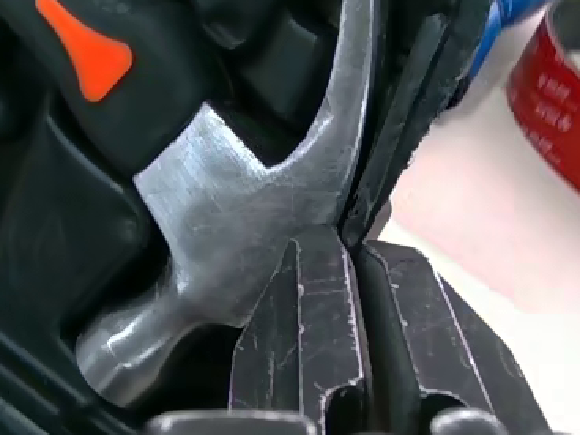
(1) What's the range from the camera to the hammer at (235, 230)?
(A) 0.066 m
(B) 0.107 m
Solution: B
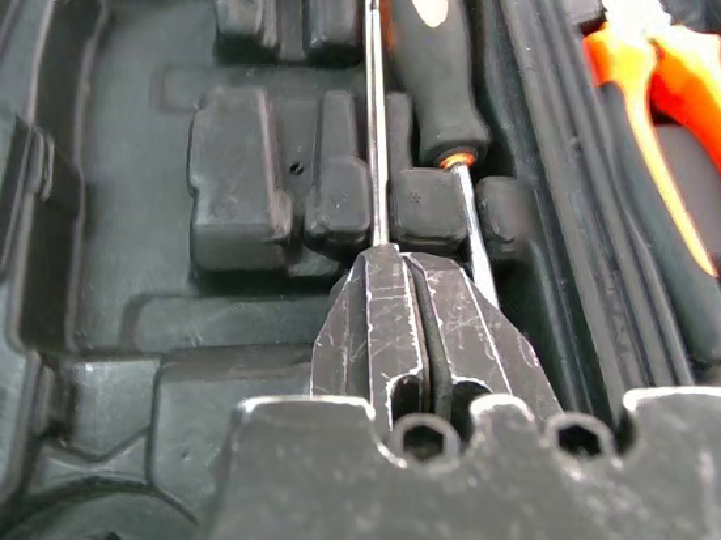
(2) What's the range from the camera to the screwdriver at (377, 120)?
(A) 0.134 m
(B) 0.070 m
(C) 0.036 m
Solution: A
